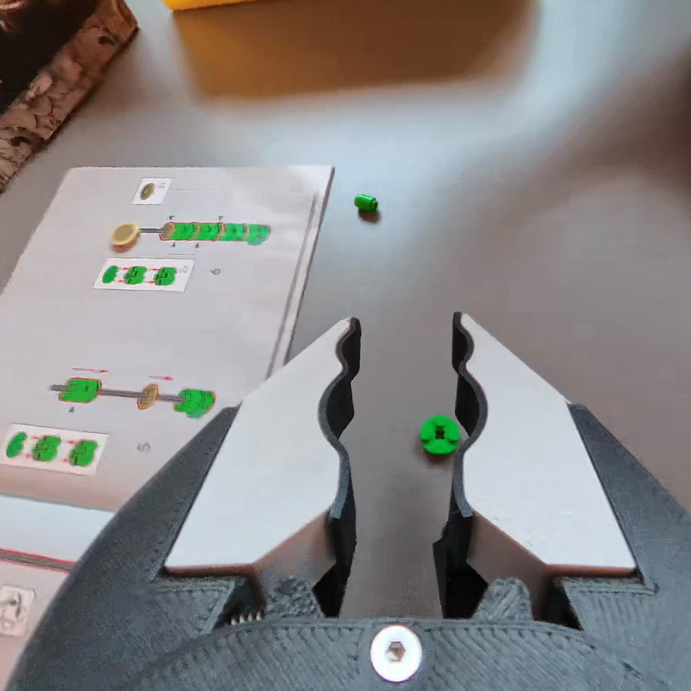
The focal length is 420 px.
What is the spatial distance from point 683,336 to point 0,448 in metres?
0.307

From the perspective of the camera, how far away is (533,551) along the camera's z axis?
6.0 centimetres

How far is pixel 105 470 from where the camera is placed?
0.660ft

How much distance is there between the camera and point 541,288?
18.5cm

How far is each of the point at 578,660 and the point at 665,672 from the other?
12 millimetres

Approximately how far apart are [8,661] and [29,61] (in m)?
0.330

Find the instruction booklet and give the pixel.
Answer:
(149, 318)

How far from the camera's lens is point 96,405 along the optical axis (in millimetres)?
218

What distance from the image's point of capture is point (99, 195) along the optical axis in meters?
0.288

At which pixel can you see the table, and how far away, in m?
(561, 236), 0.193 m

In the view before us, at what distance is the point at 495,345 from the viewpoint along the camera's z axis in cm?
10.9

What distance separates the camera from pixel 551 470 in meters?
0.072

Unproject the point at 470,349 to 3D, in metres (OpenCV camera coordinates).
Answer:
(0.035, 0.002, 0.110)

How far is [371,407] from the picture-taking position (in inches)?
7.23

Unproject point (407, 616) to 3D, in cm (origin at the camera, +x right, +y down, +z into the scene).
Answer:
(2.4, 9.8, 14.7)
